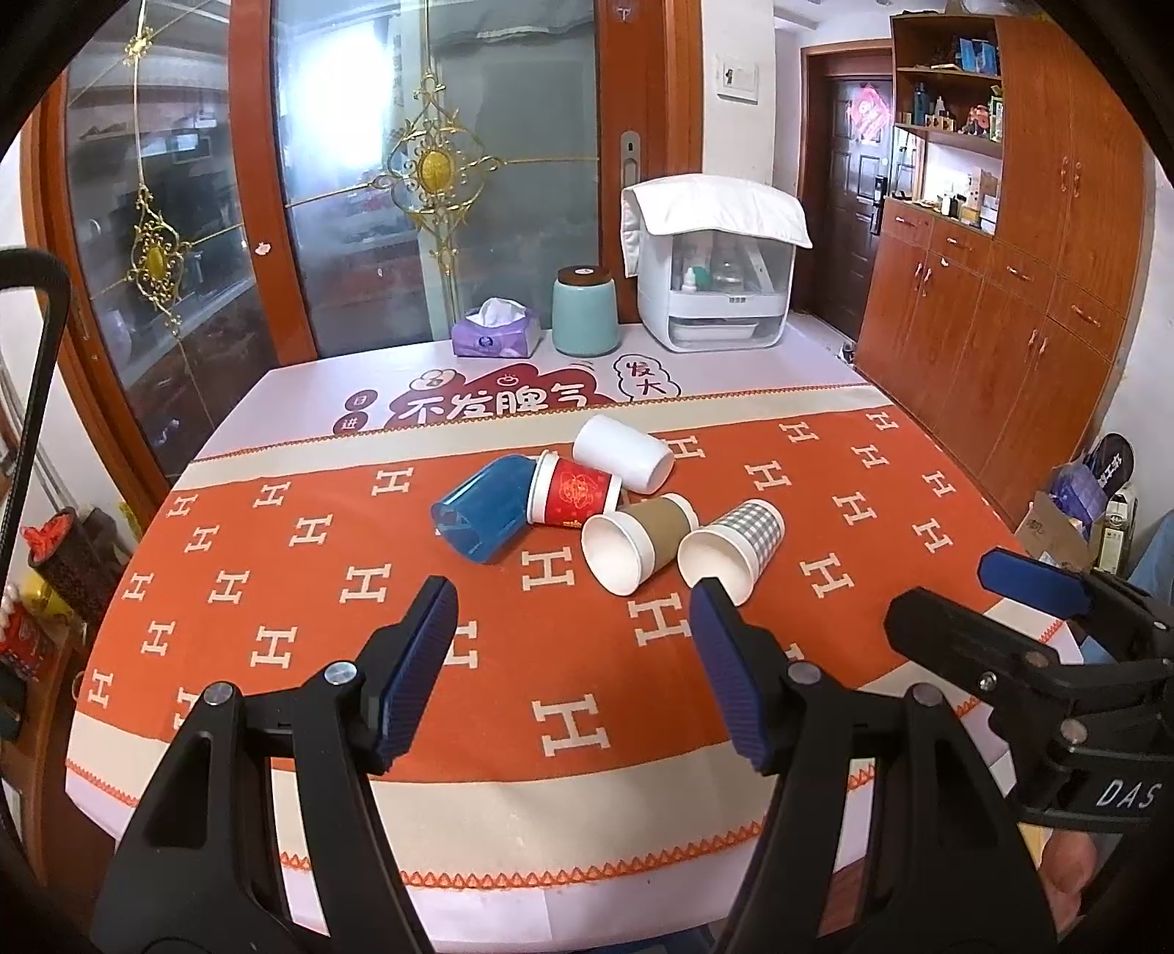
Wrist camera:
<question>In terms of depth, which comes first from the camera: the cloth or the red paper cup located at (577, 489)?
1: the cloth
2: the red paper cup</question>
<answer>2</answer>
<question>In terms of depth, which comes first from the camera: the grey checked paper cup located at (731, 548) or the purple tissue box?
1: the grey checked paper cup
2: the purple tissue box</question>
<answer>1</answer>
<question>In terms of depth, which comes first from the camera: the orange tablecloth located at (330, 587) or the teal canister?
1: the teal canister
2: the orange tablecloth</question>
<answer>2</answer>
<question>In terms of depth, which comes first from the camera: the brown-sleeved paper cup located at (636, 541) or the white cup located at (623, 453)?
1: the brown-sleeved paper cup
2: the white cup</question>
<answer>1</answer>
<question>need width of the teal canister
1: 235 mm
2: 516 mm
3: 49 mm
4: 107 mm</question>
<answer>4</answer>
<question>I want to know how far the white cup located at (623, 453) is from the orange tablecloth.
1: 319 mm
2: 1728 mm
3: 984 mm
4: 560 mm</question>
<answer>1</answer>
